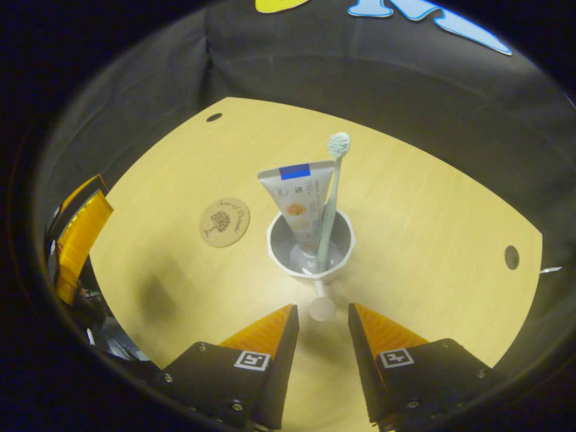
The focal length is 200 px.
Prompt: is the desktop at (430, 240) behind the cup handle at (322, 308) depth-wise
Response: Yes

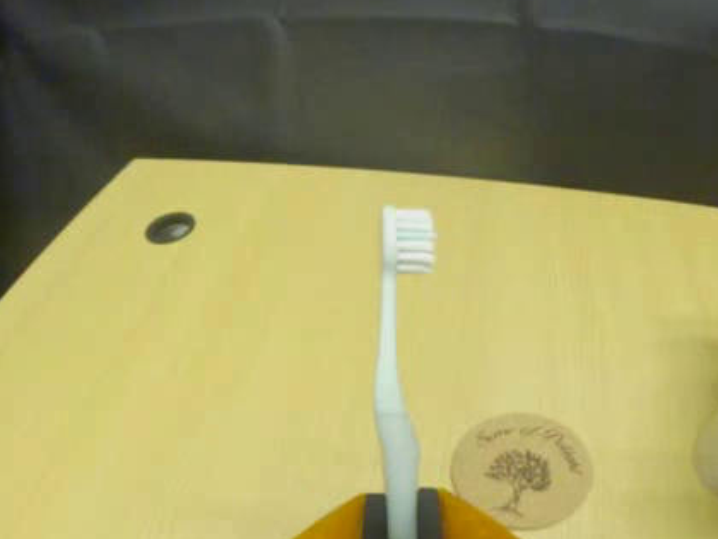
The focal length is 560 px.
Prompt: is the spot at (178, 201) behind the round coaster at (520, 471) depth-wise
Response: Yes

